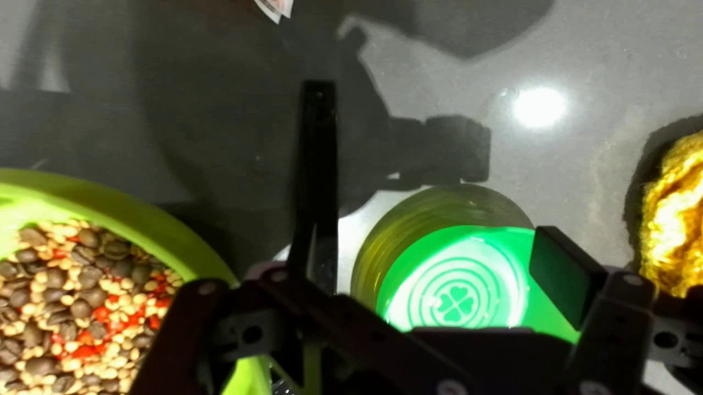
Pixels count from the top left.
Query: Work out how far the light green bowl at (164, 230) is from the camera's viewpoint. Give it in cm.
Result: about 15.5 centimeters
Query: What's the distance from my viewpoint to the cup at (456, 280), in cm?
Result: about 24.3 centimeters
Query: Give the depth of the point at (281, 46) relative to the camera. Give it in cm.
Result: about 20.2 centimeters
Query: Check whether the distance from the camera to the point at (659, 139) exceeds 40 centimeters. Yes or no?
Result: no
